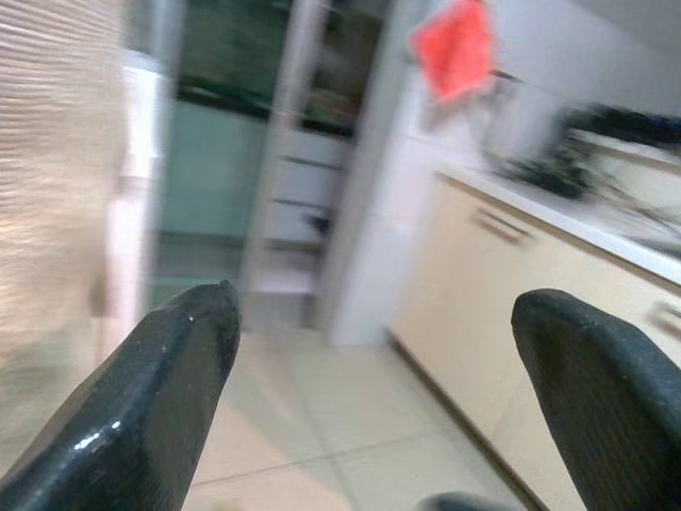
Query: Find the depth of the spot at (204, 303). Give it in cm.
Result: 8.0
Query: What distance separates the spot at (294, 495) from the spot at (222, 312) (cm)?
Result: 96.1
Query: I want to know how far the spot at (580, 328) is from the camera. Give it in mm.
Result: 77
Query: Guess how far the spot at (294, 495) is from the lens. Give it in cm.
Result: 90.7
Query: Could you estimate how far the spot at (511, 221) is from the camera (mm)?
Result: 1081
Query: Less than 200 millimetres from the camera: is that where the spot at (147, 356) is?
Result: Yes.
